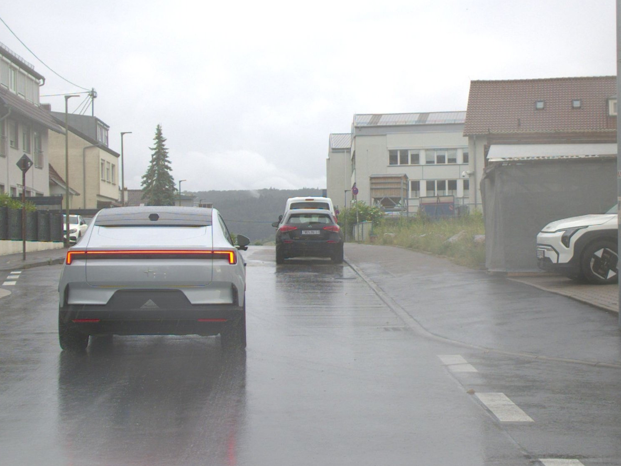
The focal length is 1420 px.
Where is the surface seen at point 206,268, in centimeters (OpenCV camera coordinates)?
(-103, 36, 1411)

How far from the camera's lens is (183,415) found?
14.1 metres

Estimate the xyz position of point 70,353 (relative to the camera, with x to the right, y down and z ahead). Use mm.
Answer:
(-2416, 1204, 14315)

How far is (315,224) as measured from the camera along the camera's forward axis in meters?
36.8

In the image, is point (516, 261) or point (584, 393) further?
point (516, 261)

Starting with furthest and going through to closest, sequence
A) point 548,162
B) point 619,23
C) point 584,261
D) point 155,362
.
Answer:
point 548,162
point 584,261
point 619,23
point 155,362

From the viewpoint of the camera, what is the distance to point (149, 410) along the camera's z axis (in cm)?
1408

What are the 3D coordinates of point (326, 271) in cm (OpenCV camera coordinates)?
(42, 100, 3698)

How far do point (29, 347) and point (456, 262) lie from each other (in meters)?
18.2

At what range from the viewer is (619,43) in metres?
15.6

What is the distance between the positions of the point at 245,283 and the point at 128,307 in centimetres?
123

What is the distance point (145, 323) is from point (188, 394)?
0.81m

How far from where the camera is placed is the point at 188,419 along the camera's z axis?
14.1m

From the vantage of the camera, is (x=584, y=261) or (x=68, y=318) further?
(x=584, y=261)

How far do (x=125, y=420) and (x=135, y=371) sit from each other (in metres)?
0.48

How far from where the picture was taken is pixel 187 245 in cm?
1411

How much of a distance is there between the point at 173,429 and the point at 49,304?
5.72 feet

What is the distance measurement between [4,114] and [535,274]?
40.7 meters

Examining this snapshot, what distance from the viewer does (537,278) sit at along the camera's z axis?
23.4m

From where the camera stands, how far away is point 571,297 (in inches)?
754

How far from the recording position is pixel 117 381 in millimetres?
14100

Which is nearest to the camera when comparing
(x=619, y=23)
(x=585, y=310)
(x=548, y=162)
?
(x=619, y=23)
